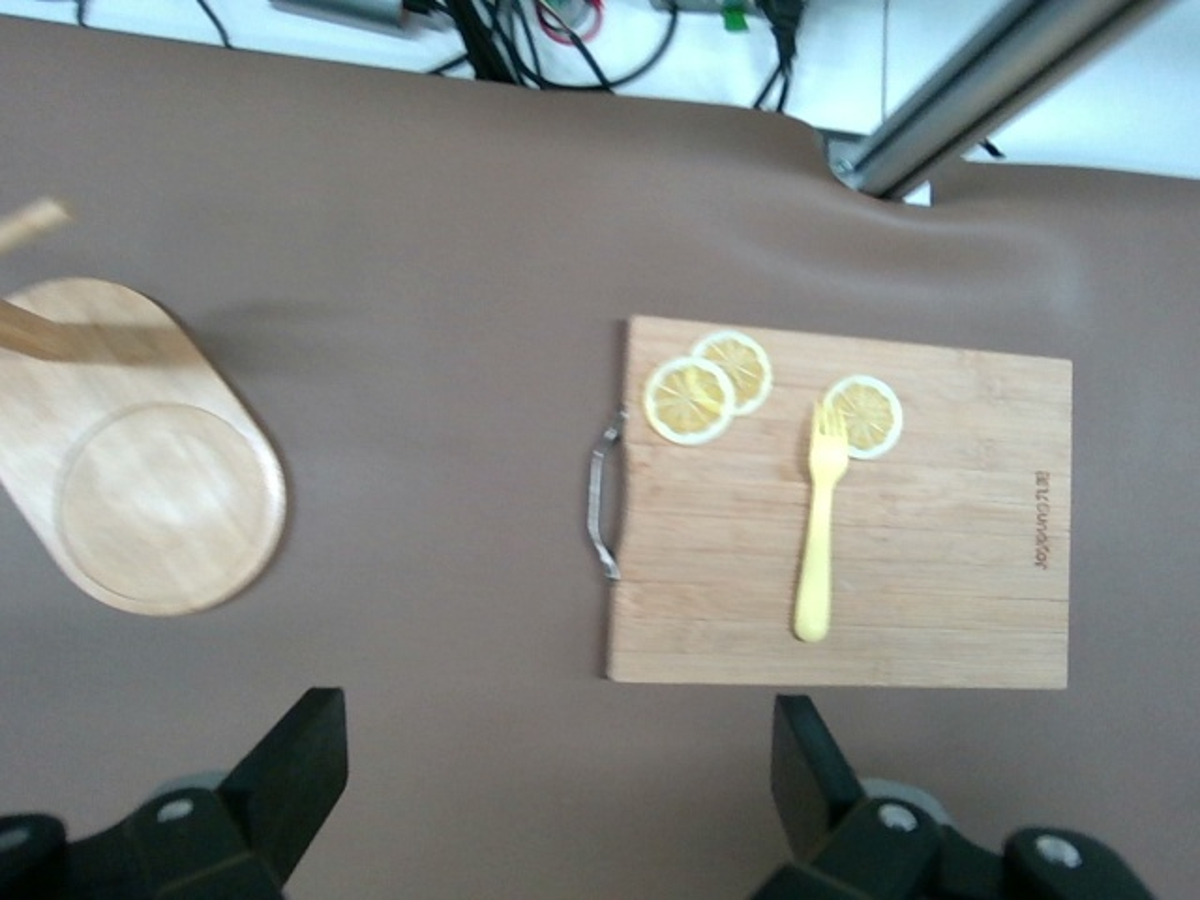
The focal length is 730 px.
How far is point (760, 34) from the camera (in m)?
0.535
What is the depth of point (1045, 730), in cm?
52.5
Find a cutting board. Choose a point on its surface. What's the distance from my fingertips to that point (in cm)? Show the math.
Where the fingertips would meet: pixel (560, 732), depth ≈ 16.4 cm
Cutting board: pixel (951, 525), depth ≈ 50.6 cm
Forward = object depth - fingertip depth = 50.6 - 16.4 = 34.2 cm
Right of the fingertips ≈ 25.2 cm
Down from the fingertips ≈ -1.5 cm
Distance = sqrt(forward^2 + right^2 + down^2) = sqrt(34.2^2 + 25.2^2 + (-1.5)^2) = 42.5 cm
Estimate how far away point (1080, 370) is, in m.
0.546
